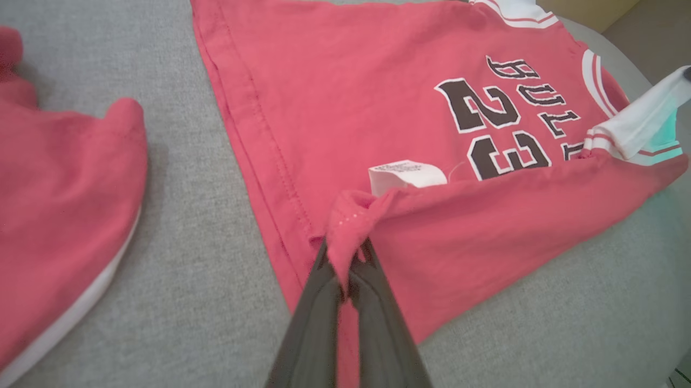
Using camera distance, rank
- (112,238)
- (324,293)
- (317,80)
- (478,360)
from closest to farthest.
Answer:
(324,293)
(112,238)
(478,360)
(317,80)

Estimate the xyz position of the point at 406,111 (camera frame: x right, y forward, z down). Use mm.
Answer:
(42, 181, -65)

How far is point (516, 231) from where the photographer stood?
6.32 inches

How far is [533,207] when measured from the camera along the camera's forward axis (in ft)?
0.574

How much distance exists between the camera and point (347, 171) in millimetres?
149

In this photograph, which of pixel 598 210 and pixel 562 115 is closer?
pixel 598 210

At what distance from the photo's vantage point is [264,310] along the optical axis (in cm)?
11.6

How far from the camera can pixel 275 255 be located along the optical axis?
124mm

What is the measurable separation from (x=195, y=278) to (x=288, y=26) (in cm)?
17.6

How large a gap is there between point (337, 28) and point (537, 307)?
0.775 feet

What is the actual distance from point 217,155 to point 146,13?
12.0 cm

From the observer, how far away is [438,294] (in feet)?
0.453

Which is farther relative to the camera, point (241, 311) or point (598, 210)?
point (598, 210)

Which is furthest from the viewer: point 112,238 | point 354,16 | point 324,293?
point 354,16

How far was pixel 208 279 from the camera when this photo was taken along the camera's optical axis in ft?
0.374

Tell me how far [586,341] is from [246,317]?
0.215 meters

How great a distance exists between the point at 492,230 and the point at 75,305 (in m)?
0.198

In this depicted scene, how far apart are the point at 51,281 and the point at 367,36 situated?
0.751ft

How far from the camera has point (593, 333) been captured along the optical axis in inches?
6.76

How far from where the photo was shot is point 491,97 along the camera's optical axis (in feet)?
0.698

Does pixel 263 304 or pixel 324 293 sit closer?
pixel 324 293

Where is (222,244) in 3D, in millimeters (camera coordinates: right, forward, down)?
(-56, 120, 18)

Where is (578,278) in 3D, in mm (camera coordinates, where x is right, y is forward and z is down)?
(164, 179, 51)
